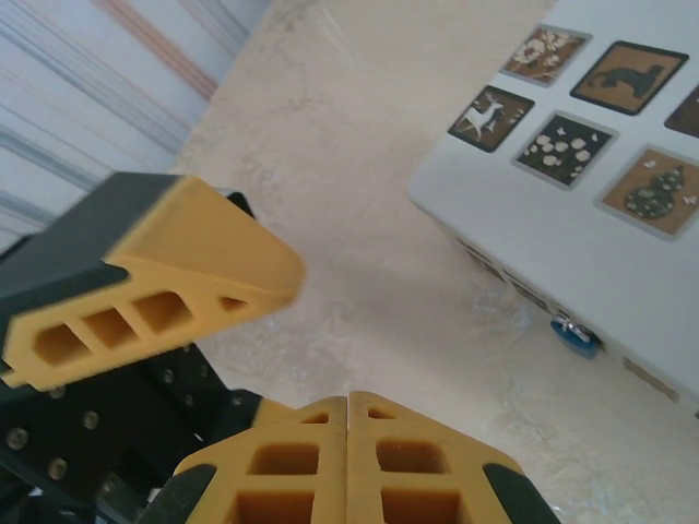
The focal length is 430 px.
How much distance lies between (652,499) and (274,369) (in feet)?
0.90

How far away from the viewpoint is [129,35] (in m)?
0.60

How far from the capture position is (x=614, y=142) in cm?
21.3

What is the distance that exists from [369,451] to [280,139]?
1.578 feet

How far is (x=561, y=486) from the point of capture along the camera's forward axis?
0.24 m

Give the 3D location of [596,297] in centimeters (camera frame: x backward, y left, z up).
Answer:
(-19.1, -11.2, -1.7)

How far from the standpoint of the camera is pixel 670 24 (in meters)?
0.22

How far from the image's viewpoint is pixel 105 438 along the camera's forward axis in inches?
5.28

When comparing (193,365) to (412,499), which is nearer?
(412,499)

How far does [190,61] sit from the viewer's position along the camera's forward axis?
2.189 feet

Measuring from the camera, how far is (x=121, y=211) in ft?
0.32

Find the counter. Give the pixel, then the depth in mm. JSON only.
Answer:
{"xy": [360, 218], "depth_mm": 395}

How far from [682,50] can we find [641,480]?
0.722 ft

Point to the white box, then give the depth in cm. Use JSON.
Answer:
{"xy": [546, 241], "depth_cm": 21.2}

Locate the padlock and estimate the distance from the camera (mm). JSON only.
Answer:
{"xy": [573, 335], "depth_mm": 235}

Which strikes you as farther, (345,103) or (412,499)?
(345,103)

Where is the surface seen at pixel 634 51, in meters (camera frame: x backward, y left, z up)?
(-0.225, -0.152, 0.110)

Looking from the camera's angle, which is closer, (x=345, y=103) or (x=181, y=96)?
(x=345, y=103)

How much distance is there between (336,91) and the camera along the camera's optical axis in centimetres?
48.8

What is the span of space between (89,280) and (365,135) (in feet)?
1.25
